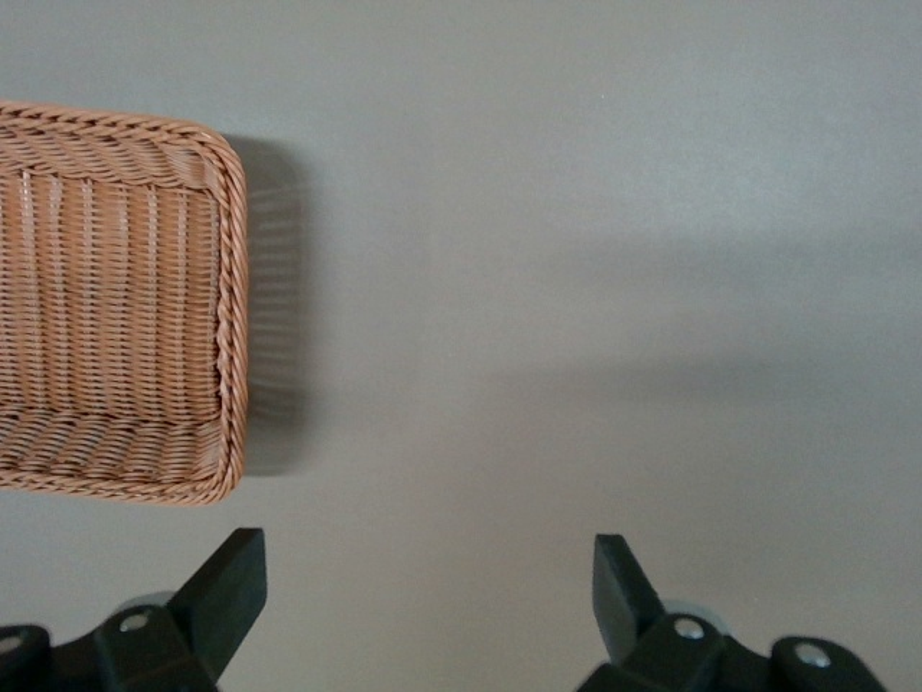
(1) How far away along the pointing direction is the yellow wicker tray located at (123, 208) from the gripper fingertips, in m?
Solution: about 0.234 m
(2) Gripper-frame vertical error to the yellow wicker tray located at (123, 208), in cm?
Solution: up by 14.2 cm
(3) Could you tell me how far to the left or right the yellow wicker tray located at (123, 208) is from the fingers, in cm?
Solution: left by 22.8 cm
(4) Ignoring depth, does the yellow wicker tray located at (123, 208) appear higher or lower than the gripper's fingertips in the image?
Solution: higher
